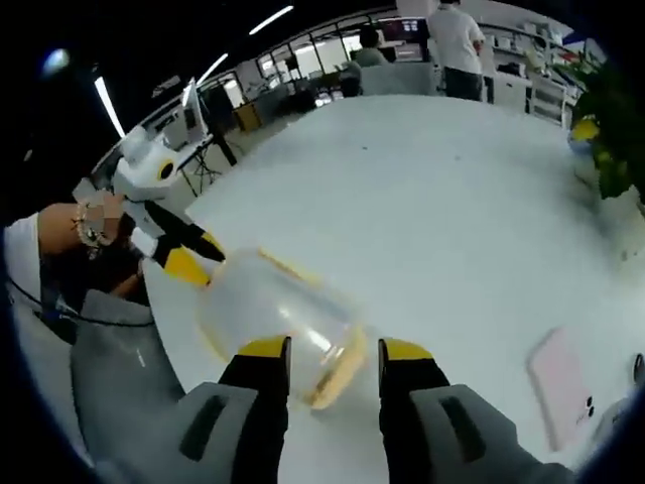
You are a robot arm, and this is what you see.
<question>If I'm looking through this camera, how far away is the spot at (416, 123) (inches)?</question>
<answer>20.1 in</answer>
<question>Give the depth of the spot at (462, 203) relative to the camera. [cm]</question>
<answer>27.8 cm</answer>
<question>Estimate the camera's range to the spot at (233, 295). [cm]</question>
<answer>29.1 cm</answer>
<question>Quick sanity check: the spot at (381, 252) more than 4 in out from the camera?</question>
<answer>yes</answer>
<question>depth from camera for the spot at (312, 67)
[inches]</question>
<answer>151.5 in</answer>
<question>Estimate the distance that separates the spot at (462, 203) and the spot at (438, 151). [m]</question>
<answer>0.175 m</answer>
